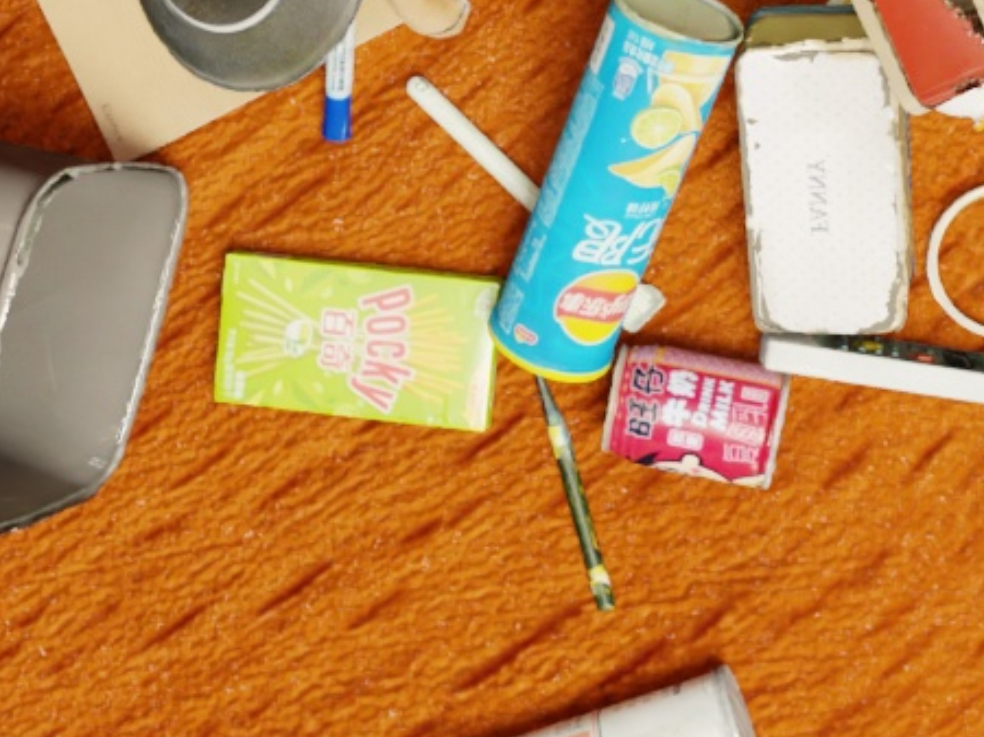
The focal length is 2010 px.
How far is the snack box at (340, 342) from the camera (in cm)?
112.6
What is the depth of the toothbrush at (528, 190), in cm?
112.0
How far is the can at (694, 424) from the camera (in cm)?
109.2
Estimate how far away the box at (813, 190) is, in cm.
105.1
